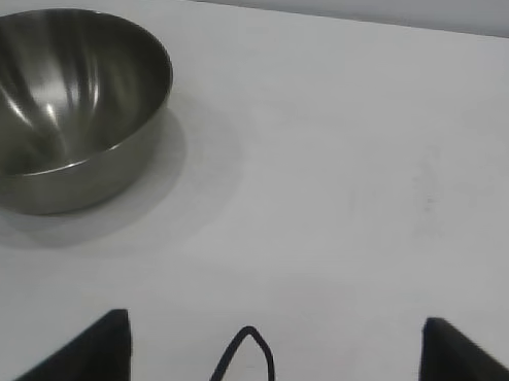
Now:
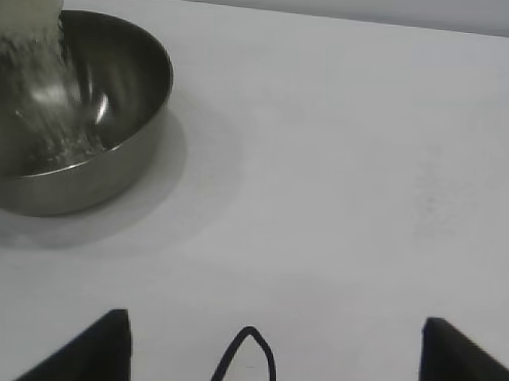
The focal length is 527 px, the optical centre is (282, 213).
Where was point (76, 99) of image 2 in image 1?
[76, 99]
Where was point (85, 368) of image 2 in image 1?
on the gripper
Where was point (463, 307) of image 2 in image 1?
[461, 307]
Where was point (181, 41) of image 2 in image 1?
[181, 41]
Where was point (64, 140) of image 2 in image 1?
[64, 139]
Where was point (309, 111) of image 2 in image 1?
[309, 111]
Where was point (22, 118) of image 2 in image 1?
[21, 117]
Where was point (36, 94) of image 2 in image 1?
[36, 93]
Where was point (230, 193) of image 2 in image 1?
[229, 192]
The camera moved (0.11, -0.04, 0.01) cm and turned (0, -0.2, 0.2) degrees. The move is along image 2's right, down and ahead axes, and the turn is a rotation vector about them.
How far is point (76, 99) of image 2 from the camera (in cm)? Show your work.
In image 1: (76, 99)
Lens distortion: small
Without the rotation = (76, 99) rotated by (0, 0.2, -0.2) degrees = (78, 100)
Disparity in x = 78 - 76 = 2 px, too small to triangulate
Depth by eye ≈ 49.1 cm
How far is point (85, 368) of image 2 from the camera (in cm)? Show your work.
In image 1: it moves with the camera, so can't triangulate
Depth by eye ≈ 9.3 cm
